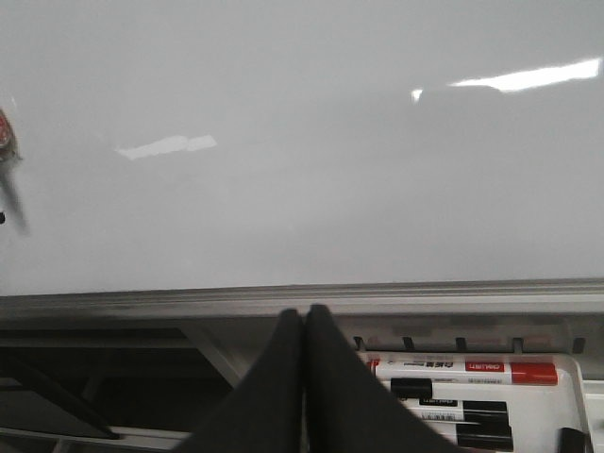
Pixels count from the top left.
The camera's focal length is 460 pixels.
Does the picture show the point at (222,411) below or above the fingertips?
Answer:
Below
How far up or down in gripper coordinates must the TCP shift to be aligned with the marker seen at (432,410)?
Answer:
189 mm down
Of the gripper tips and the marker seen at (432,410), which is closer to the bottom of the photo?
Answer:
The marker seen at (432,410)
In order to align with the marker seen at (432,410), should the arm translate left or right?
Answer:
right
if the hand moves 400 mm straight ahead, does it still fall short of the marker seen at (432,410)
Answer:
No
